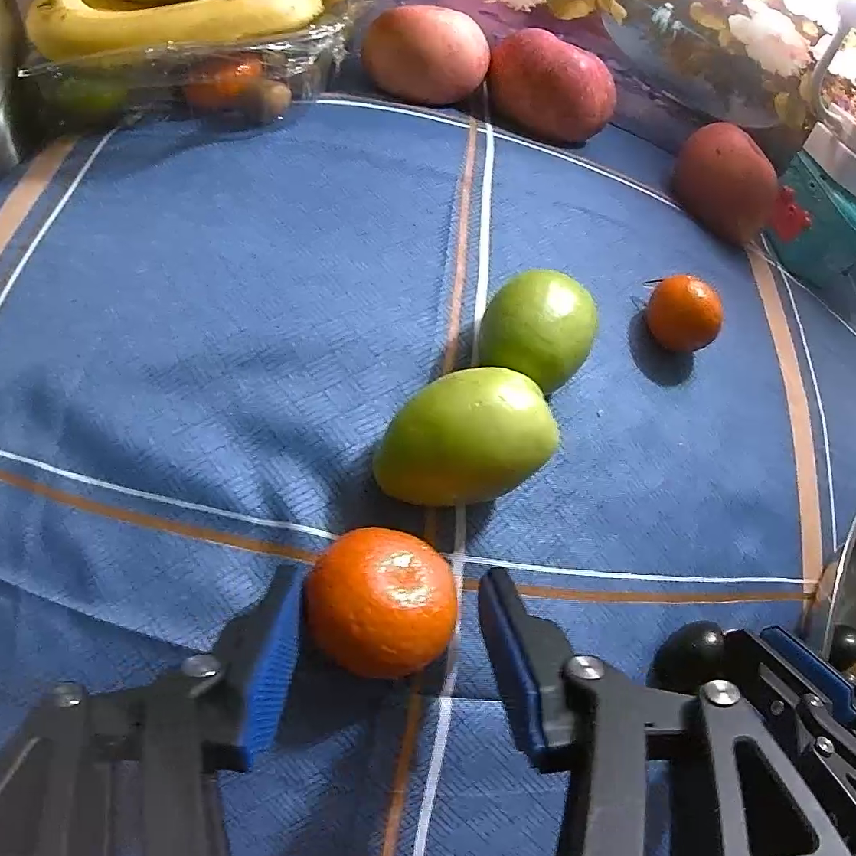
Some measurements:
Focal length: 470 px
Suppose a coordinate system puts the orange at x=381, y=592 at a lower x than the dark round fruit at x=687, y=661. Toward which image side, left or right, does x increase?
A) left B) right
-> B
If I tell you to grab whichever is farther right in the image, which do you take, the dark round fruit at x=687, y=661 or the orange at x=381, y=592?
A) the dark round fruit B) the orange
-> A
